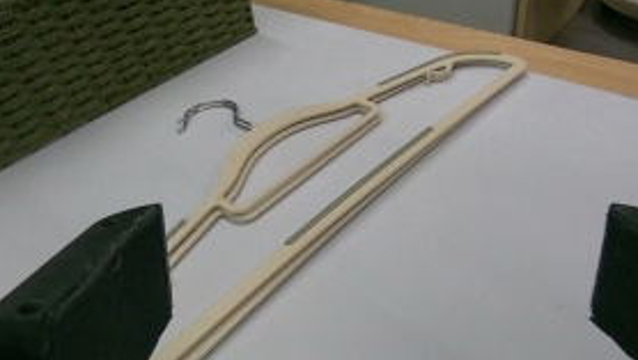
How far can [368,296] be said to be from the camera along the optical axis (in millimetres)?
276

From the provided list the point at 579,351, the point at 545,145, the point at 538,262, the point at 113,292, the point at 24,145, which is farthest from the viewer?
the point at 24,145

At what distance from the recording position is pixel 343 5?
646mm

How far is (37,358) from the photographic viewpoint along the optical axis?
0.062m

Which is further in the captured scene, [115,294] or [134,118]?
[134,118]

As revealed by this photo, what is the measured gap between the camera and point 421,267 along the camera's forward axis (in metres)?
0.287

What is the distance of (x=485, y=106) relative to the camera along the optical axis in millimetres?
402

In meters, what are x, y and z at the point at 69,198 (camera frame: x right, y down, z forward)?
(-0.188, 0.014, 0.384)

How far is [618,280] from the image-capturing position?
0.086 m

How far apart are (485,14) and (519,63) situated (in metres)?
1.204

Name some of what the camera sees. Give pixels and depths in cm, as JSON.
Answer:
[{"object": "basket", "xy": [24, 47], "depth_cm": 40.5}]

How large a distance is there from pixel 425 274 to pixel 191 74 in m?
0.340

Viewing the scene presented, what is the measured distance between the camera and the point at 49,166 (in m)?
0.422

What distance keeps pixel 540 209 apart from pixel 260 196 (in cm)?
18.3

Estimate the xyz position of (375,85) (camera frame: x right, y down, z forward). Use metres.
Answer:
(0.050, -0.083, 0.445)

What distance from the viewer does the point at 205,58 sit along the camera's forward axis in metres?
0.531

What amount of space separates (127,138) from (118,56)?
8.4 cm

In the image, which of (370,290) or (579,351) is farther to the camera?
(370,290)
